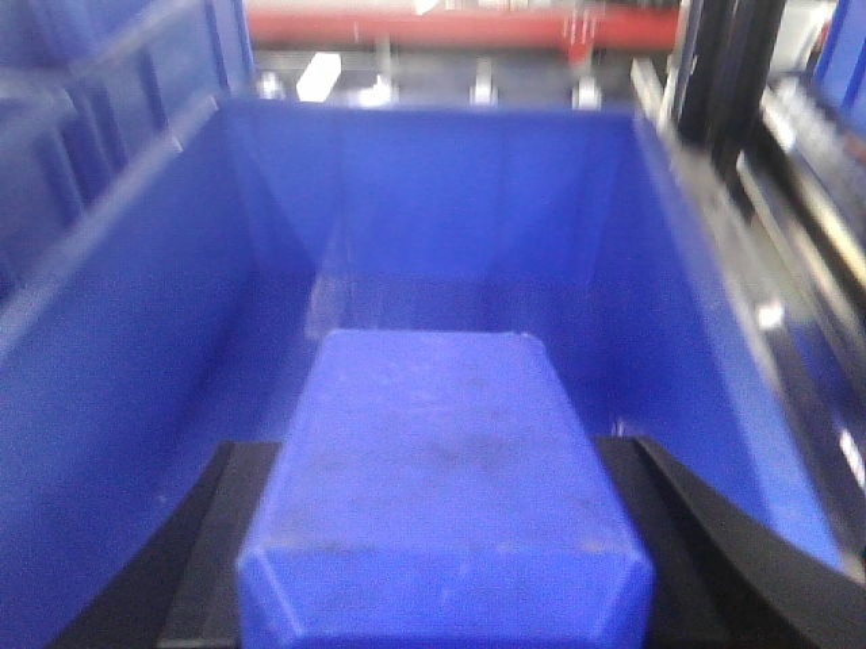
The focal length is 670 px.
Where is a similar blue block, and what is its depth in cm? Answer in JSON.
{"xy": [440, 510], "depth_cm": 7.2}
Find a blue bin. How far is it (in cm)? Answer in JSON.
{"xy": [275, 226], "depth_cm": 60.3}
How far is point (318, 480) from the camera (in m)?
0.076
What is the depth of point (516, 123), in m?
0.537
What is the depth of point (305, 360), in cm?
53.2
